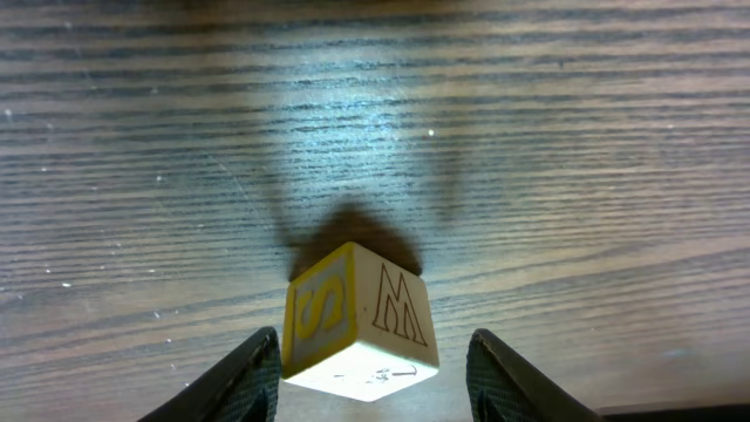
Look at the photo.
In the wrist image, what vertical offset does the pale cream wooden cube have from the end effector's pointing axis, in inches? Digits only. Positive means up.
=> +0.3
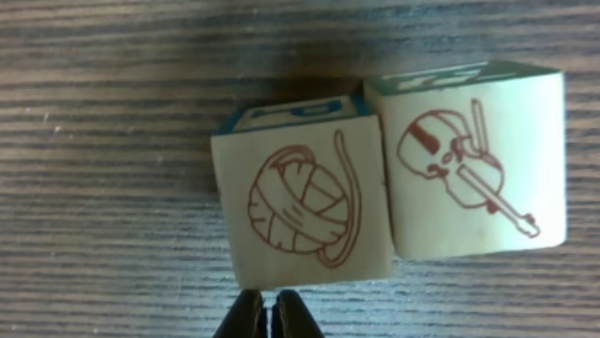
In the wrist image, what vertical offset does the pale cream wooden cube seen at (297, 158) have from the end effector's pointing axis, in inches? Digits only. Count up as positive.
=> +1.4
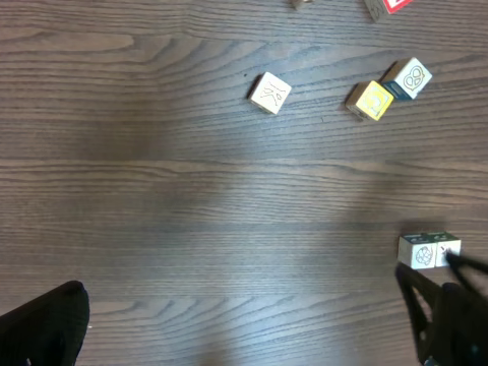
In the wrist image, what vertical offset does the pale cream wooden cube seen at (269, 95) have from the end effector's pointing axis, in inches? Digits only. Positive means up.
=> +0.4
